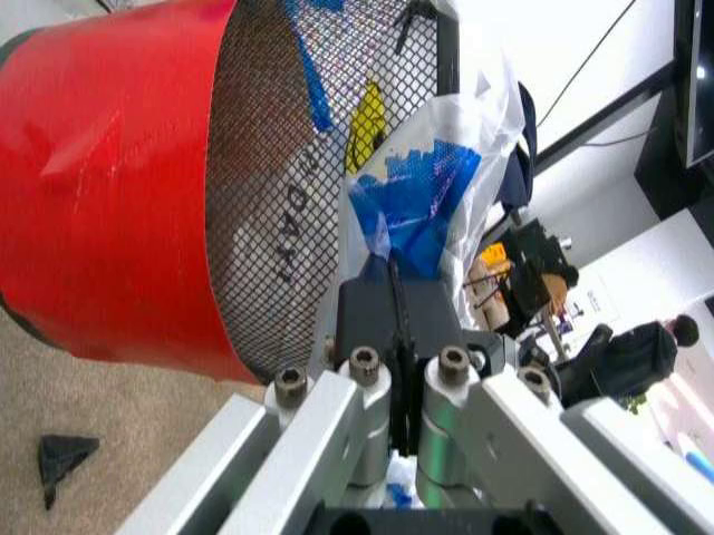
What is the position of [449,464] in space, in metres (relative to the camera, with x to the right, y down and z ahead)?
(0.024, 0.037, 0.093)

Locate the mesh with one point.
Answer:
(279, 223)

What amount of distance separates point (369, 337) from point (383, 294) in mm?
17

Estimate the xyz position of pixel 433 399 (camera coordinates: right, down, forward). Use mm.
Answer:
(19, 23, 87)

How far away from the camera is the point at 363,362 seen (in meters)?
0.090

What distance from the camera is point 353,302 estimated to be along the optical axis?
11.2 cm

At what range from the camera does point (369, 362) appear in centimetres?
8.8

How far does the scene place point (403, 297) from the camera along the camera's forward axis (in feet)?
0.376

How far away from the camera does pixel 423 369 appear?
9.5cm

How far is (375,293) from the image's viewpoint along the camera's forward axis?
0.116 m

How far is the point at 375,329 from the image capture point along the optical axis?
10.4 centimetres

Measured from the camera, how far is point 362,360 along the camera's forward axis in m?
0.091
